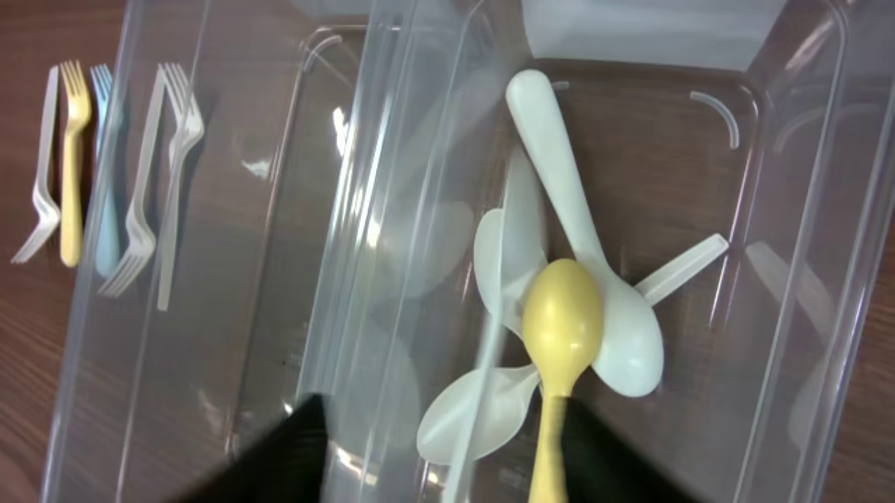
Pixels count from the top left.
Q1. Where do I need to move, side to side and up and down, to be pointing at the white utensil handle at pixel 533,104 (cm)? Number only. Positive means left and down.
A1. [-4.2, -4.5]

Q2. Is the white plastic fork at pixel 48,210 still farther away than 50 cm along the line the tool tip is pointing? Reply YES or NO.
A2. NO

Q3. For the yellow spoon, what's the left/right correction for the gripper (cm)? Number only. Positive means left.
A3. -4.7

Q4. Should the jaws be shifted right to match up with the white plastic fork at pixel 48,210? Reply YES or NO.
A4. NO

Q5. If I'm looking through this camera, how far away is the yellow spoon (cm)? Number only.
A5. 18.0

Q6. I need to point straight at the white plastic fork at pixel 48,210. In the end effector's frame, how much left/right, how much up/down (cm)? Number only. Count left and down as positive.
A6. [31.9, 4.9]

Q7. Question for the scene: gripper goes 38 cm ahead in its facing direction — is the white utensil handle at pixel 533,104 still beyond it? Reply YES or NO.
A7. NO

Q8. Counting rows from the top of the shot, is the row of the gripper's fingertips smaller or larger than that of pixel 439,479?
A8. smaller

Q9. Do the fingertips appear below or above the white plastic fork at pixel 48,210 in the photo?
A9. below

